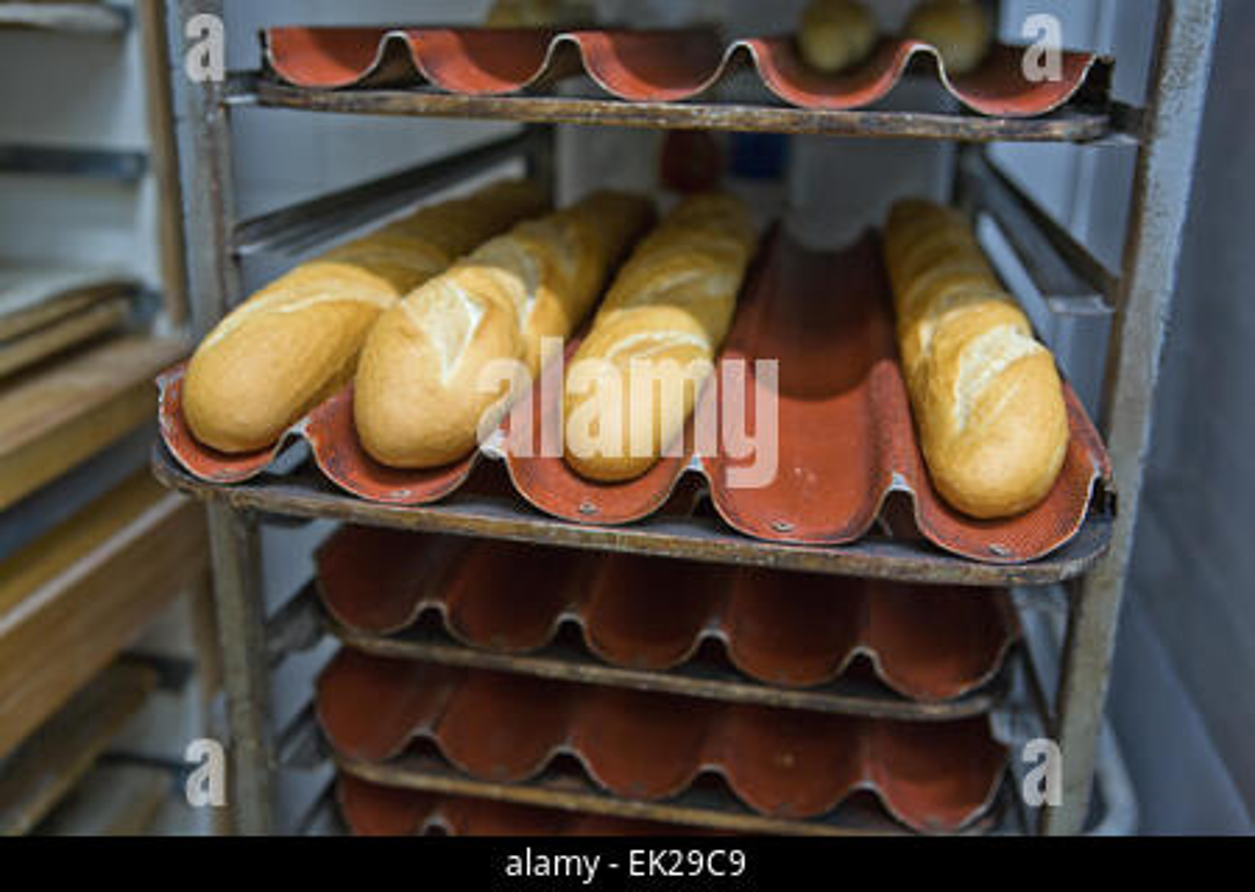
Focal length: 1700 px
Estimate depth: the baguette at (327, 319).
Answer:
Its depth is about 812 millimeters.
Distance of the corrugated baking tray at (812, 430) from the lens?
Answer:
About 834 millimeters from the camera.
